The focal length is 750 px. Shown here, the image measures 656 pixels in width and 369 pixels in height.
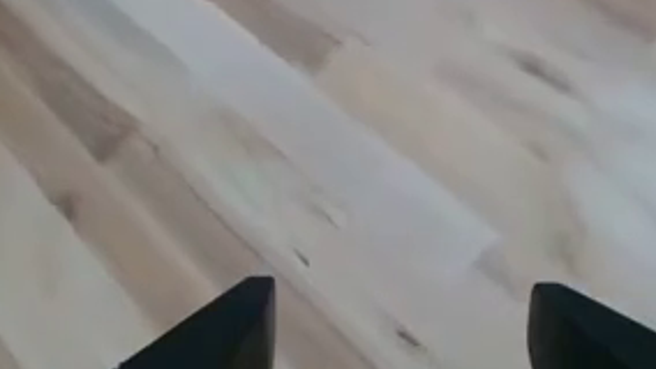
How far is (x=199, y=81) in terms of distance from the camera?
491 millimetres

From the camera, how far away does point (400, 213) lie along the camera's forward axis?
0.414 m

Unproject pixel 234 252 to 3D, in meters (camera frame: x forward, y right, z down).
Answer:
(0.448, -0.055, 0.040)

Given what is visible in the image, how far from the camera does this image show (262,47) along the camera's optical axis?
0.479m

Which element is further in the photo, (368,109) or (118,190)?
(118,190)

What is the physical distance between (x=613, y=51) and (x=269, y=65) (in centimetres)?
20.4

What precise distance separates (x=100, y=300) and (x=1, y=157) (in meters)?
0.148

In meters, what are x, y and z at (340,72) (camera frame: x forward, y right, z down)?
(0.452, 0.008, -0.067)

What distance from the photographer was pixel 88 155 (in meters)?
0.513

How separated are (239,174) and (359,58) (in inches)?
3.99

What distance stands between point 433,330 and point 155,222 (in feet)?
0.631

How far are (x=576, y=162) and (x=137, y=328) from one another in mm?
275

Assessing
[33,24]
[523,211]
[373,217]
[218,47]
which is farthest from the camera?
[33,24]

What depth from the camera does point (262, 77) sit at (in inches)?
18.64

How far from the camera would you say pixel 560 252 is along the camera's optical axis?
375 millimetres

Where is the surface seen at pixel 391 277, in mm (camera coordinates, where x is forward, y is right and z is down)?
(407, 35, 51)

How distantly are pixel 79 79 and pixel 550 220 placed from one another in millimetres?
340

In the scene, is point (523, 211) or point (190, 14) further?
point (190, 14)

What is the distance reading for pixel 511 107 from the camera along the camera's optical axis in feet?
1.329

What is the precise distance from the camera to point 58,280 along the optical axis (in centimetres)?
49.5

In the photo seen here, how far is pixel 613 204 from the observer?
0.371 metres

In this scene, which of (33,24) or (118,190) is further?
(33,24)

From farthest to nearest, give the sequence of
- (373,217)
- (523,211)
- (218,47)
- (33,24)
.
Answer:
(33,24), (218,47), (373,217), (523,211)
